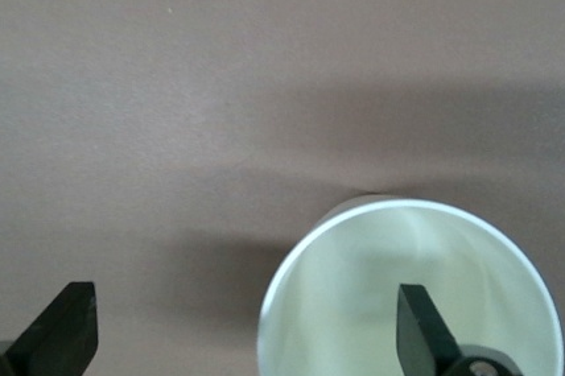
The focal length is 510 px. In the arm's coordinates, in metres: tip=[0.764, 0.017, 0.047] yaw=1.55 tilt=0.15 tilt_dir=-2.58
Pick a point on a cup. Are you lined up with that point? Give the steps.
Cup: at (332, 374)
Going straight down, the gripper lands at: (264, 271)
Error right in the image ≈ 0.027 m
Error up in the image ≈ -0.028 m
Image right, in the arm's axes = (cos(yaw), sin(yaw)) = (cos(1.55), sin(1.55)) = (0.021, 1.000)
Image up, in the arm's axes = (-sin(yaw), cos(yaw)) = (-1.000, 0.021)
Move = error right · image right + error up · image up = 0.027 · (0.021, 1.000) + (-0.028) · (-1.000, 0.021) = (0.029, 0.026) m
Goal = tip + move = (0.764, 0.017) + (0.029, 0.026) = (0.793, 0.043) m
Length of the move = √(0.029² + 0.026²) = 0.039 m
Lined up (within 0.02 m)? 0.039 ≥ 0.02, so no
